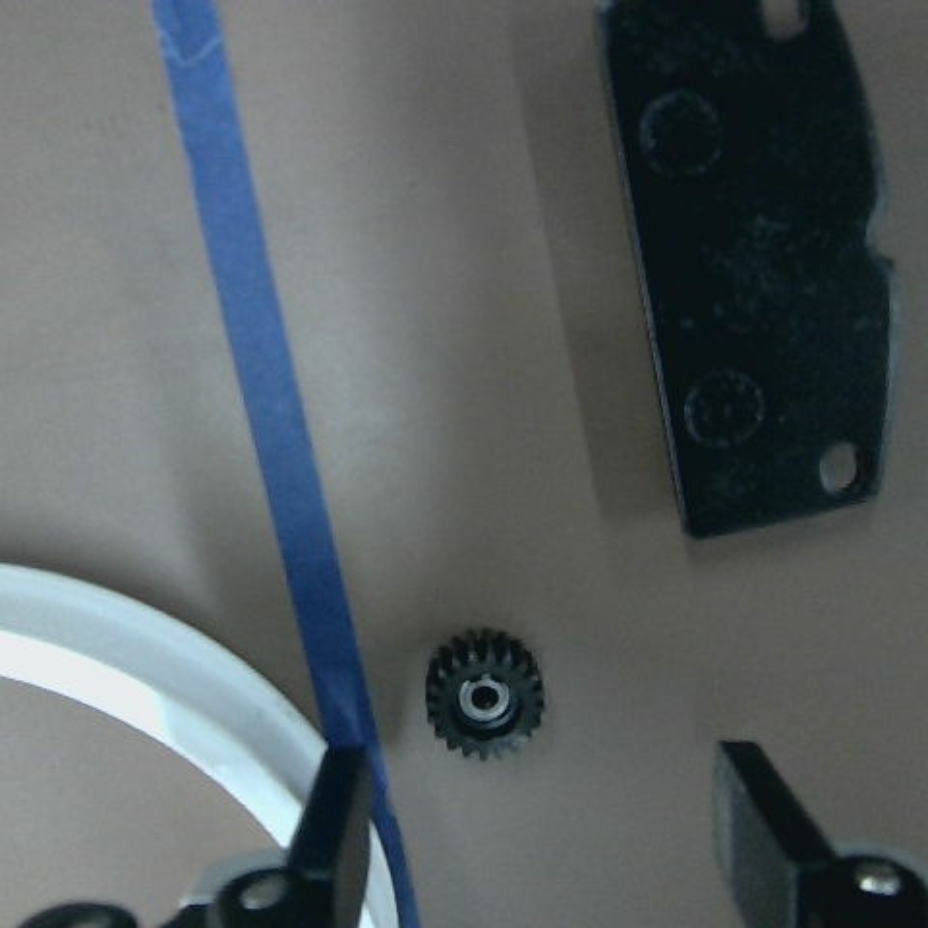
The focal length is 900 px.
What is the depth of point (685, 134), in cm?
14.2
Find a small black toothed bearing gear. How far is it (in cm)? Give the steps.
Position in the image: (484, 681)
Edge pixels: (485, 631), (485, 758)
Size in pixels = 758 - 631 = 127 px
Physical size ≈ 2.4 cm
Distance = focal length * physical size / size in pixels = 900 * 2.4 / 127 = 17.0 cm
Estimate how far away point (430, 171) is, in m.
0.151
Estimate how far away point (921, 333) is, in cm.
16.1
